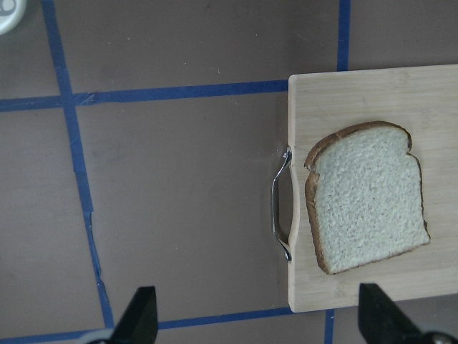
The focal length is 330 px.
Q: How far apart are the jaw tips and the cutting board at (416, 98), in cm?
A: 23.3
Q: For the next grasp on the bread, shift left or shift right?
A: right
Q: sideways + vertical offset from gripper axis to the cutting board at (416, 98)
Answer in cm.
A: 15.0 to the right, 10.7 up
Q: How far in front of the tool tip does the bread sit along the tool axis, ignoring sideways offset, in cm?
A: 14.7
